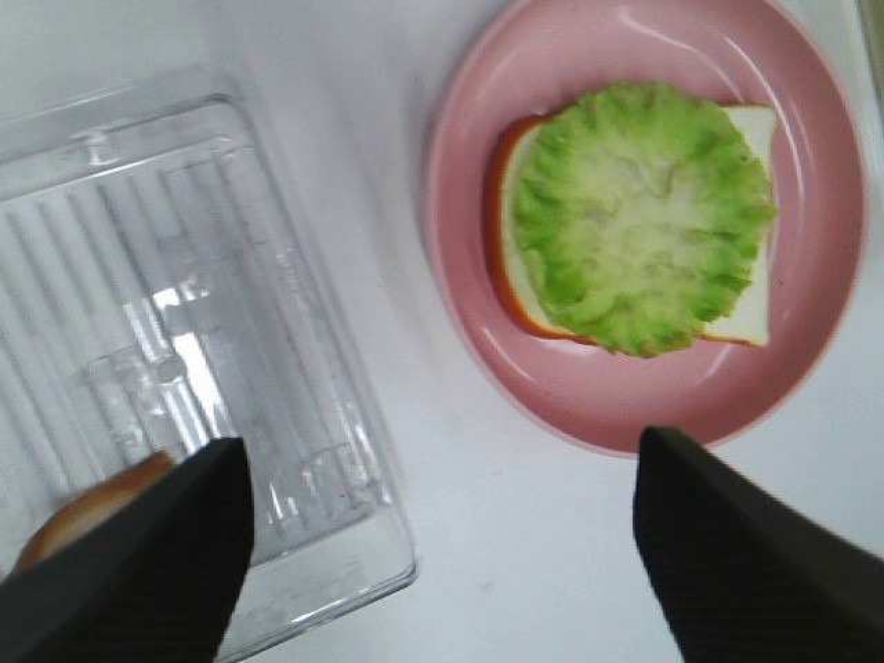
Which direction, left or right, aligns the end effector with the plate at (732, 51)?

right

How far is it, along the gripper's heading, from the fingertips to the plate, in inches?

roughly 8.9 inches

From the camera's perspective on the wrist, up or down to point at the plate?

up

